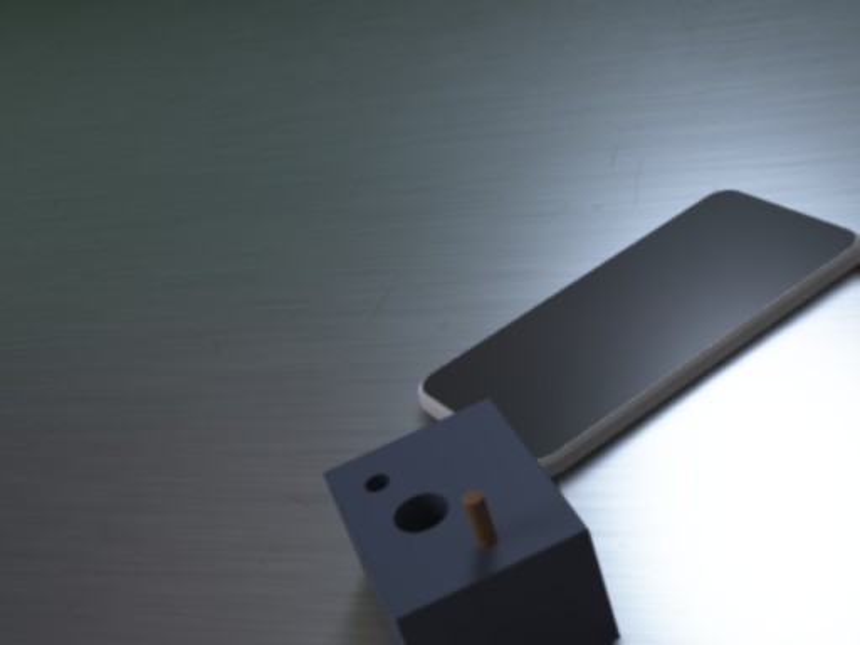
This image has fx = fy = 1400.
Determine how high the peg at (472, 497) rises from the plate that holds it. 16 millimetres.
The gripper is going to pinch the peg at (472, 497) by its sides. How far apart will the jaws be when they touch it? 6 millimetres.
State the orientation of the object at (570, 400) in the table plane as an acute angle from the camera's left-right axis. 34°.
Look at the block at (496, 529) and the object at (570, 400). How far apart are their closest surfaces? 7 millimetres.
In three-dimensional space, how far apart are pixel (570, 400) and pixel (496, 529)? 100 millimetres.
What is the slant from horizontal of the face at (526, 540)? 0°.
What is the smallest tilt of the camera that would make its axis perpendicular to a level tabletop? 58°.
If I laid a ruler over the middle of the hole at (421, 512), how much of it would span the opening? 16 millimetres.
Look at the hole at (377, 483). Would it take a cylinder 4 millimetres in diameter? Yes.
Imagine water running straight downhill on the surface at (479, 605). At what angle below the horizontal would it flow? 90°.
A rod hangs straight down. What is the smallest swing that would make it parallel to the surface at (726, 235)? 90°.
